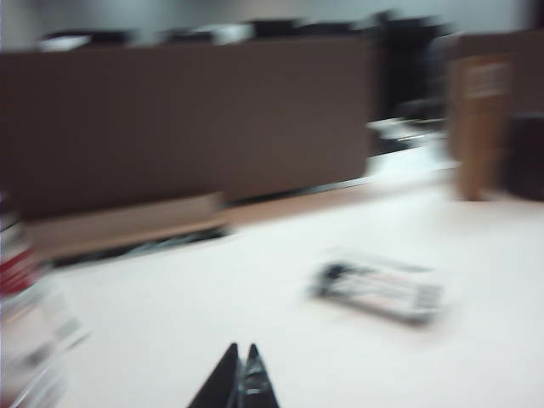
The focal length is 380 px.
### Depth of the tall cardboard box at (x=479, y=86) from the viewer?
In this image, the depth of the tall cardboard box at (x=479, y=86) is roughly 29.8 in.

